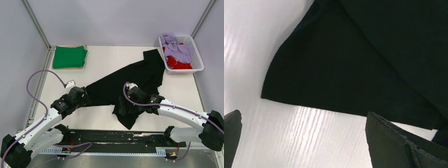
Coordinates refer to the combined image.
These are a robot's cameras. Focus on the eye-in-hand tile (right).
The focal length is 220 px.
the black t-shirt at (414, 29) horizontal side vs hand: right
